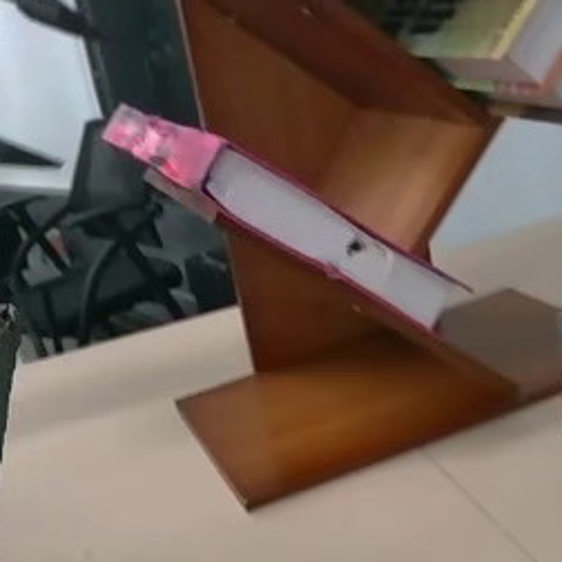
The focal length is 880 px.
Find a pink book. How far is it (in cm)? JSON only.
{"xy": [204, 172], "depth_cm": 46.7}
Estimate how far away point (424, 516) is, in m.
0.472
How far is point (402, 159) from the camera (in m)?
0.572
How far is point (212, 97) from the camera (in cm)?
63.1
